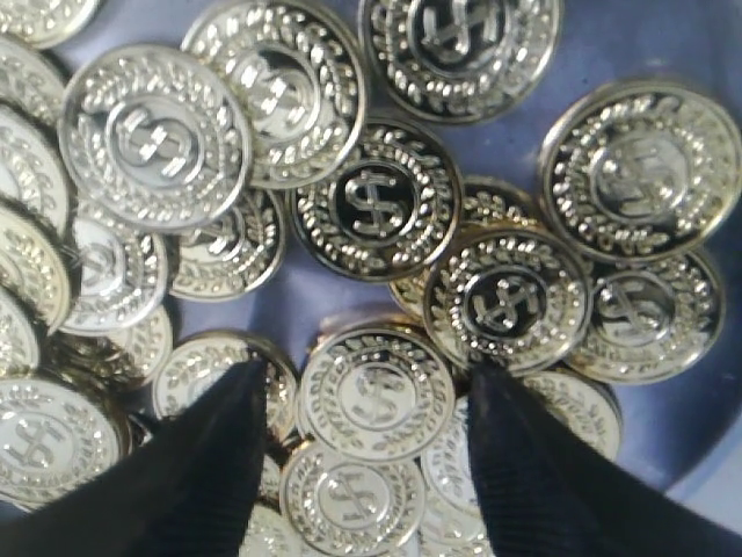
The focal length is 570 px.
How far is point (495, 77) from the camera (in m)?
0.098
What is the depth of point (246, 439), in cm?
10.1
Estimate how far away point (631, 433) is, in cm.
13.0
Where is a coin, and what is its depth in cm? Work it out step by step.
Pixel: (284, 52)
Edge pixels: (242, 105), (355, 48)
Apparent size = sqrt((355 - 242)^2 + (105 - 48)^2) = 127 px
Physical size: about 2.2 cm
Depth = focal length * physical size / apparent size = 570 * 2.2 / 127 = 9.9 cm
